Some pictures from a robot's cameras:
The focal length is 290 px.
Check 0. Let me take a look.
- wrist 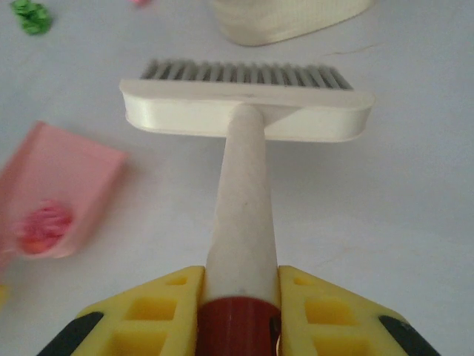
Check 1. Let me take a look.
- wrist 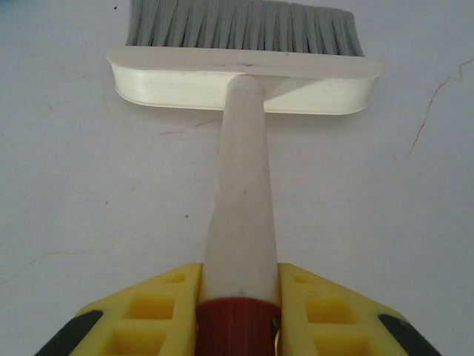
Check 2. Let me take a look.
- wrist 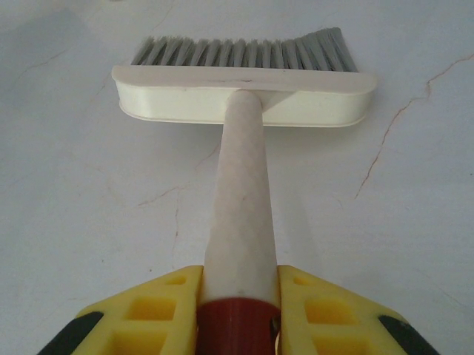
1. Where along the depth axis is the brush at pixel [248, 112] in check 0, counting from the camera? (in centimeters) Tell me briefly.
About 15.7 centimetres from the camera.
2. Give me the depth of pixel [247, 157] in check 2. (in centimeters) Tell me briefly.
Maybe 11.6 centimetres.
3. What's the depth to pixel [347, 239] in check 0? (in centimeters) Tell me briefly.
The depth is 24.3 centimetres.
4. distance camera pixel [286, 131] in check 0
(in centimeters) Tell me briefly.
17.1 centimetres.
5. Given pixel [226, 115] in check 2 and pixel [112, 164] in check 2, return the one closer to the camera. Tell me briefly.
I'd say pixel [226, 115] in check 2.
